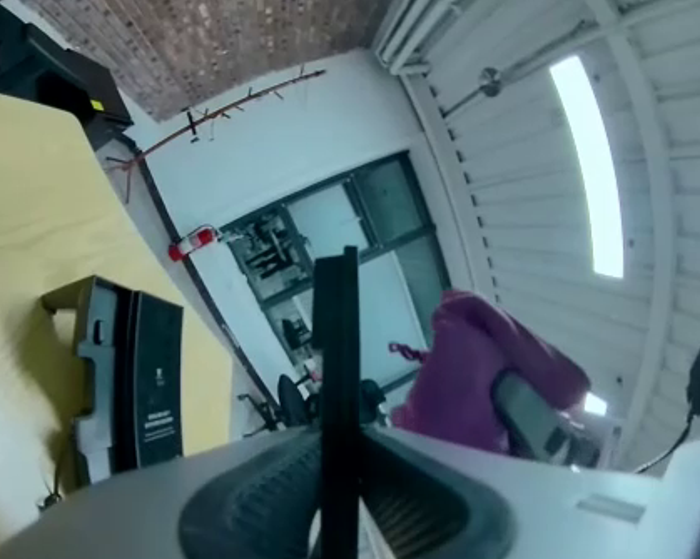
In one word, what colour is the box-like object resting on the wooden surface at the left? Black
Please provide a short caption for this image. A tilted wide-angle view from a gripper shows a workspace with a window, a wooden surface and purple fabric.
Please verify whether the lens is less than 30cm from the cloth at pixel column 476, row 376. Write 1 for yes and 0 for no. 1
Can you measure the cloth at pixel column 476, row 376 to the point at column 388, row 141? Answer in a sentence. Measured point to point, the cloth at pixel column 476, row 376 and the point at column 388, row 141 are 265cm apart.
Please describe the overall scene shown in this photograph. The tilted, wide-angle view shows an indoor workspace with a pale wooden surface on the left, white walls and a section of brick. A dark-framed window is set in the wall, and a long bright light is fixed to the white ceiling. Part of the gripper extends into the view from the bottom, with a purple fabric item to its right.
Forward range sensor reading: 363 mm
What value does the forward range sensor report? The forward range sensor reports 363 mm.
